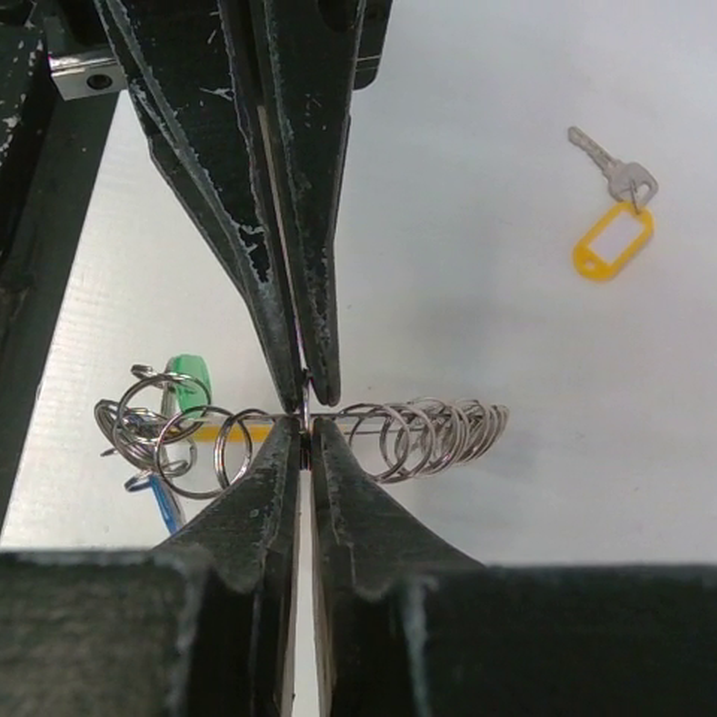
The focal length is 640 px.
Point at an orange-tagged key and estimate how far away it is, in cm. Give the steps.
Pixel: (617, 238)
Endpoints: (596, 224), (630, 258)
Apparent size = sqrt((630 - 596)**2 + (258 - 224)**2) = 48 px
Physical size ~ 2.4 cm
Distance = focal length * physical size / apparent size = 640 * 2.4 / 48 = 32.0 cm
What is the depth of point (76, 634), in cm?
3.1
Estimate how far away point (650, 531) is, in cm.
27.2
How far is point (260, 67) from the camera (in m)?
0.11
